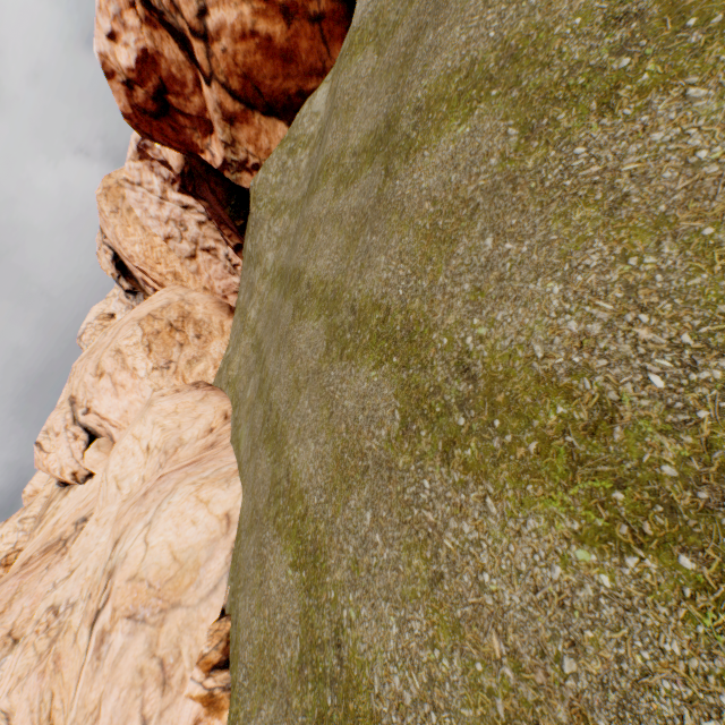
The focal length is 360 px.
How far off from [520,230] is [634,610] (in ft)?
9.22

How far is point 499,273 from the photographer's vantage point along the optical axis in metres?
3.31

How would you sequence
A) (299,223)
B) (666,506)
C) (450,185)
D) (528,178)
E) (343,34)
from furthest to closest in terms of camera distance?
(343,34) → (299,223) → (450,185) → (528,178) → (666,506)

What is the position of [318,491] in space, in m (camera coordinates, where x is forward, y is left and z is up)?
(5.11, 0.61, -1.81)

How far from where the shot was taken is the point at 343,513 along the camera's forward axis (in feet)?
14.3

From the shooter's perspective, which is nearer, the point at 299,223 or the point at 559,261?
the point at 559,261

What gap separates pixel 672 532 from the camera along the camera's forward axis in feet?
6.24

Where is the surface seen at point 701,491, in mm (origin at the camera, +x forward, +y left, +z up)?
(1863, -1744, -661)

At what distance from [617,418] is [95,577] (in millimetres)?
15805

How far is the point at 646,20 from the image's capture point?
2764 mm

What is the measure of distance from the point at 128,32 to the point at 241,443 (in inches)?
921

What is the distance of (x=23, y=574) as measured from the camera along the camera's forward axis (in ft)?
71.8

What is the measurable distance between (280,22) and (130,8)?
9.91 m

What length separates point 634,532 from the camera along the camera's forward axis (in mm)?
2014

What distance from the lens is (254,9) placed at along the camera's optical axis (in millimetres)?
15516

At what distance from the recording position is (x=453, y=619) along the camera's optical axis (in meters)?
2.70

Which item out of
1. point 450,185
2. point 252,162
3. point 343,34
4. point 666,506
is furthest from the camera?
point 252,162

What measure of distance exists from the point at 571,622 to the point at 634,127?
3348 mm

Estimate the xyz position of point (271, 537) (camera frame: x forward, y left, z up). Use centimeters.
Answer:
(620, 156, -299)

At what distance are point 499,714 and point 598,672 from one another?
2.49 feet

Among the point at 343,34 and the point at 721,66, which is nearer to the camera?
the point at 721,66

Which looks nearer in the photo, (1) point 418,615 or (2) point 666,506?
(2) point 666,506

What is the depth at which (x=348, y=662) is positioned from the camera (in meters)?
3.50
